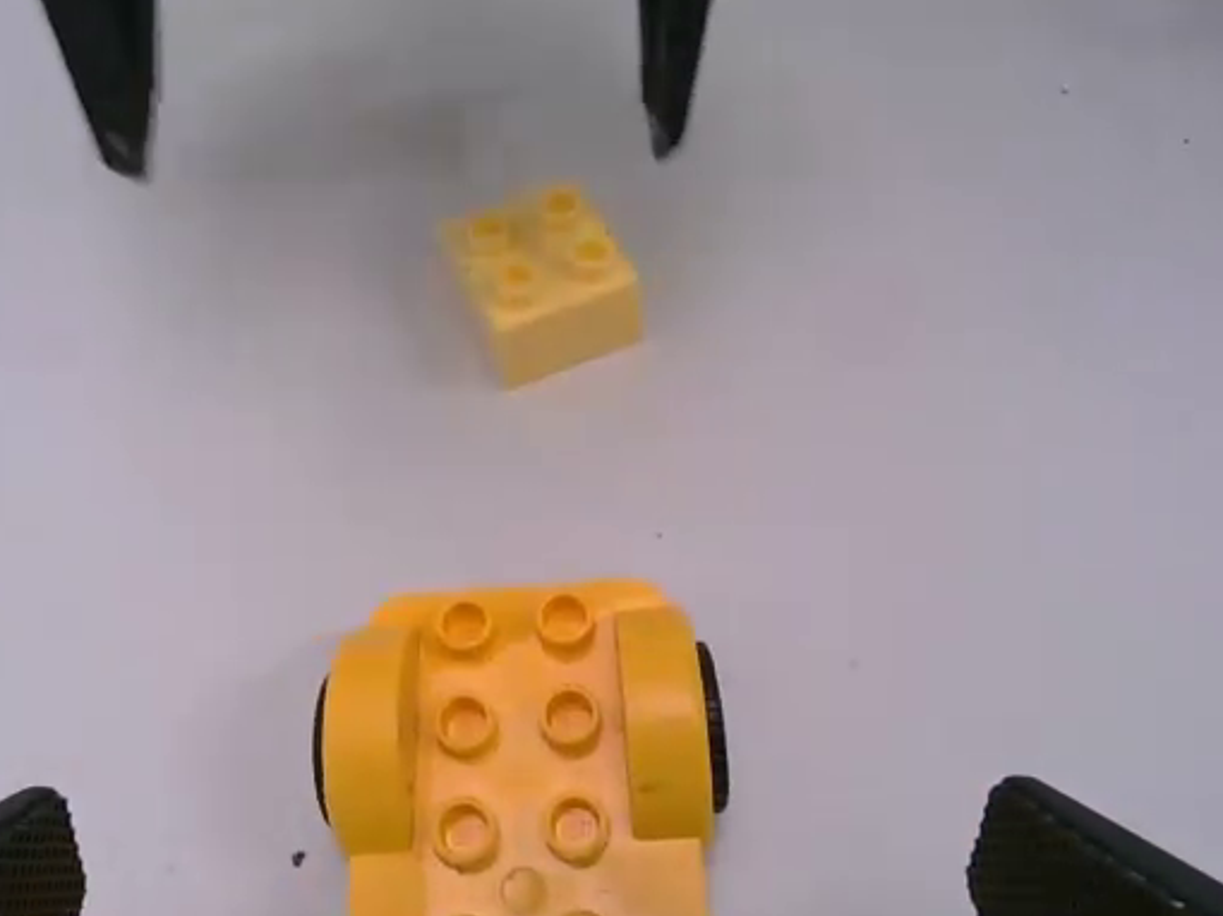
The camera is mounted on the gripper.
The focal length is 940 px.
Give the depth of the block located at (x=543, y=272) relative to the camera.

~194 mm.

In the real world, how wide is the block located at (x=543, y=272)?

~32 mm.

